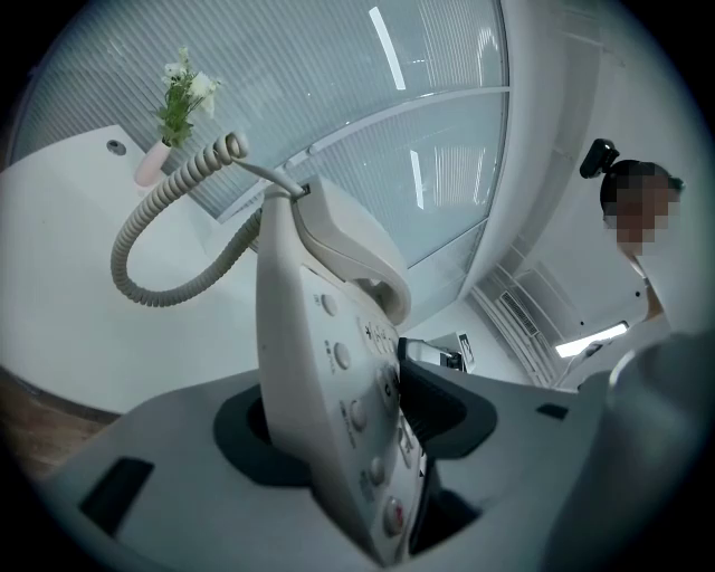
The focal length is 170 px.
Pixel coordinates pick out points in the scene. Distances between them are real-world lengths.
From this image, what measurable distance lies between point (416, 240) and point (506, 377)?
13.141 ft

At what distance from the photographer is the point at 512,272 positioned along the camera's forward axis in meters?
2.62

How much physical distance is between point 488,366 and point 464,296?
1.68 metres

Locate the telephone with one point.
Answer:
(334,380)

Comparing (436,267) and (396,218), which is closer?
(396,218)

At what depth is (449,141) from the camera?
2.143 ft

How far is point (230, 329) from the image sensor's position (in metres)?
0.34

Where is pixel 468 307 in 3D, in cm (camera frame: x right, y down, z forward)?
(249.6, 52.5, 344.8)

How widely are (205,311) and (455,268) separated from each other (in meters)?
2.31

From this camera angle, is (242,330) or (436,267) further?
(436,267)

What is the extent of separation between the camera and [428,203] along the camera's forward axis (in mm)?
942

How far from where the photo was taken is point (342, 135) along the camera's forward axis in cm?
48.2

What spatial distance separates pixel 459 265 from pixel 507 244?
1.33 meters

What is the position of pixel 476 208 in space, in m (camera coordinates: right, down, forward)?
(0.988, -0.648, 1.185)

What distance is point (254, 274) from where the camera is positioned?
560mm

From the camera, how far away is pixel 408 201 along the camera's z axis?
86.9cm

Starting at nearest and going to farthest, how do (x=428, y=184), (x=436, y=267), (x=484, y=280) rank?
(x=428, y=184), (x=436, y=267), (x=484, y=280)

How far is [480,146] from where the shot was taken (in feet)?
2.38
